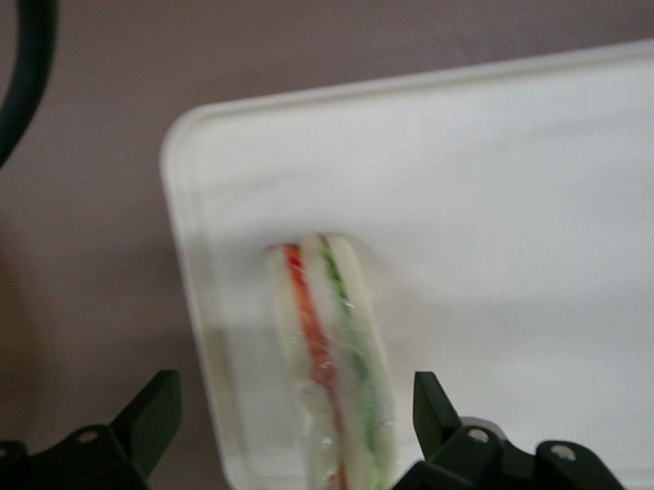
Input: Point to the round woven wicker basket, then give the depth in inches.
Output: Not in view.
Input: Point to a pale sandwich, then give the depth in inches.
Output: <332, 357>, 7.5 inches
